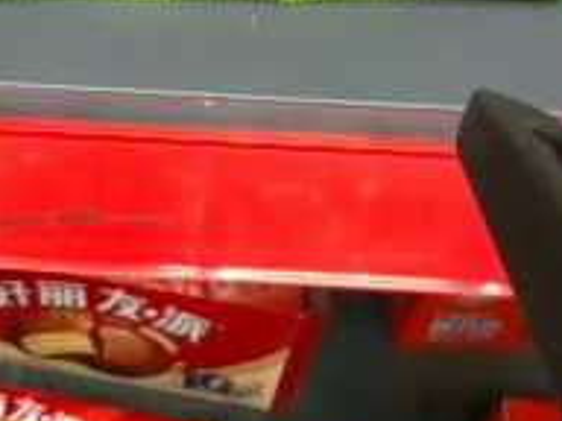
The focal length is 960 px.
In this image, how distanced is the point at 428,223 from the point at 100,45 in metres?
0.097

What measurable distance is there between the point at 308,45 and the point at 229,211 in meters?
0.052

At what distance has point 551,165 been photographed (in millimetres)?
113

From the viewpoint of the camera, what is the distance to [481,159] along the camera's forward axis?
126mm

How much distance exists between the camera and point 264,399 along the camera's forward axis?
2.143 feet

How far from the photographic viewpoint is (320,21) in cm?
27.6

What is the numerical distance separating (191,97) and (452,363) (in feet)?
1.652

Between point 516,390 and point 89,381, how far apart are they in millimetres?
288

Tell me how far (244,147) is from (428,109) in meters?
0.050

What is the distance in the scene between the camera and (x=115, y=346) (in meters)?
0.619

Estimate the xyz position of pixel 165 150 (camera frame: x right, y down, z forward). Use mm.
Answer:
(-30, -15, 244)

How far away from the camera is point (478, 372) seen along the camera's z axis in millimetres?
715

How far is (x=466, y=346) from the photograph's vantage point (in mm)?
721

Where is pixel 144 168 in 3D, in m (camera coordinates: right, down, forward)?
(-0.035, -0.011, 0.245)

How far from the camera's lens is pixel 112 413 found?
1.714 feet

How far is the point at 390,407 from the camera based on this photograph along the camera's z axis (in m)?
0.686

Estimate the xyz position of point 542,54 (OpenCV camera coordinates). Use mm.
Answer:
(68, -43, 282)
